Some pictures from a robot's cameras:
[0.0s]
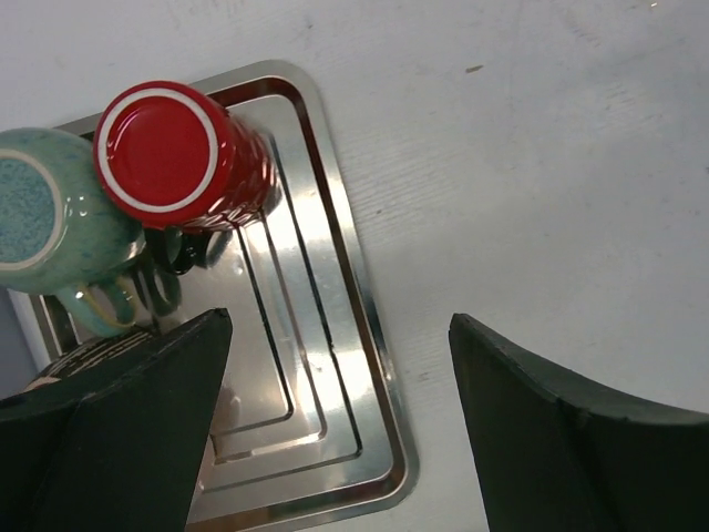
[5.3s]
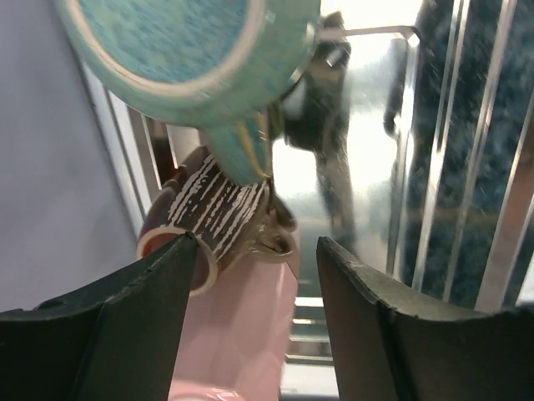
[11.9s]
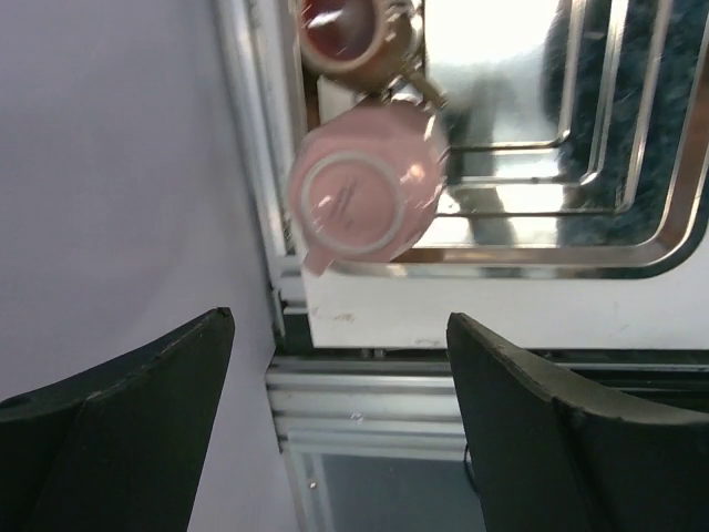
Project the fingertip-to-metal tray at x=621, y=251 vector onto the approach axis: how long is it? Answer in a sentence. Projected onto the approach axis, the distance from the fingertips to the metal tray at x=621, y=251 comes to 11.3 centimetres.
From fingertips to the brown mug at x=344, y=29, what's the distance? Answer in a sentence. The separation between the fingertips and the brown mug at x=344, y=29 measures 12.8 centimetres.
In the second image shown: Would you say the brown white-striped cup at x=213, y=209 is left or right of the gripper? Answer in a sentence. To grasp the brown white-striped cup at x=213, y=209, the jaws have to slide left.
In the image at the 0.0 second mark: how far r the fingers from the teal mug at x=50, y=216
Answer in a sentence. The Euclidean distance from the gripper fingertips to the teal mug at x=50, y=216 is 20.4 centimetres.
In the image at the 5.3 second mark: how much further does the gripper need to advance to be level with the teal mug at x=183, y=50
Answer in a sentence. Along where the gripper points, the separation between its tips and the teal mug at x=183, y=50 is 3.3 centimetres.
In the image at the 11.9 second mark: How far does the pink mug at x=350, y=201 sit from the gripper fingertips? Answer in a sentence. Distance from the claw tips to the pink mug at x=350, y=201 is estimated at 6.5 centimetres.
